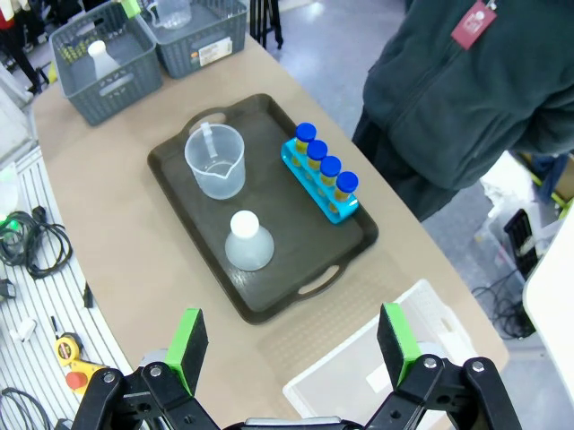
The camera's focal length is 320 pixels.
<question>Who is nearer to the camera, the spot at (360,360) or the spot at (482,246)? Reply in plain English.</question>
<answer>Of the spot at (360,360) and the spot at (482,246), nearest the camera position is the spot at (360,360).</answer>
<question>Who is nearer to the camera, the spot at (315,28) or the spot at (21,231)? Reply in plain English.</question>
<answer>Of the spot at (315,28) and the spot at (21,231), nearest the camera position is the spot at (21,231).</answer>
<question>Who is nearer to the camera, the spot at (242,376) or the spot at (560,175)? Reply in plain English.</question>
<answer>Of the spot at (242,376) and the spot at (560,175), nearest the camera position is the spot at (242,376).</answer>
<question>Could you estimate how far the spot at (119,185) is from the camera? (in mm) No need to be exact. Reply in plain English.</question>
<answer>From the lens, the spot at (119,185) is about 593 mm away.</answer>
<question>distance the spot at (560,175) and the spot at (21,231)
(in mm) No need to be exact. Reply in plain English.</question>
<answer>A string stretched from the spot at (560,175) to the spot at (21,231) would measure 2643 mm.</answer>
